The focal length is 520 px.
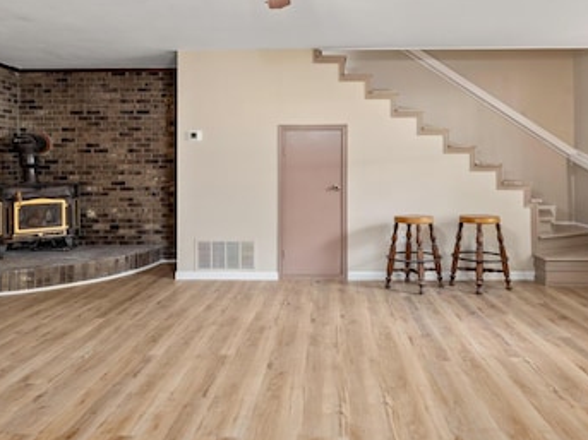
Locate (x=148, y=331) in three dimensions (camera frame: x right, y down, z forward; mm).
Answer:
(-1089, 817, 4066)

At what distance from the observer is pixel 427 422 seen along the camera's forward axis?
2598mm

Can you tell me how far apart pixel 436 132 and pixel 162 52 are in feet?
10.4

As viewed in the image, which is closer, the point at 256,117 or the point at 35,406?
the point at 35,406

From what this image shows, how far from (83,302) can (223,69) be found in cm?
275

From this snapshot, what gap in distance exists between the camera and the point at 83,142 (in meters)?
6.68

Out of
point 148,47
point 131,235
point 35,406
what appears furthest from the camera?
point 131,235

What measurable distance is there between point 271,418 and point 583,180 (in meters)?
5.15

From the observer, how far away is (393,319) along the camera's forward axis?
4314mm

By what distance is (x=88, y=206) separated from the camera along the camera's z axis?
674 centimetres

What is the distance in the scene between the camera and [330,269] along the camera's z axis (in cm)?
579

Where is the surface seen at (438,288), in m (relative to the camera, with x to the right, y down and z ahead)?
(1.47, 0.68, 5.35)

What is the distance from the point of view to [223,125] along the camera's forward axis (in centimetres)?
568

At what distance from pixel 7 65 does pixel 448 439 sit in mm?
6497

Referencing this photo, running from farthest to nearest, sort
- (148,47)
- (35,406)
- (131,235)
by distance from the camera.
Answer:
(131,235), (148,47), (35,406)

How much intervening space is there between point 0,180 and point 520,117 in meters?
6.39

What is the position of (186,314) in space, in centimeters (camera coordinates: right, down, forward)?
(-90, 77, 452)

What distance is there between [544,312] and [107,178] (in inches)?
205

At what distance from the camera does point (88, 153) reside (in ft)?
21.9

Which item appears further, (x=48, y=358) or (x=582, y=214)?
(x=582, y=214)

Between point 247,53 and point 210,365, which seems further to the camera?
point 247,53

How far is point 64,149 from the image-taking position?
6.69 m

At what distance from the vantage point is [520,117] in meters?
6.15
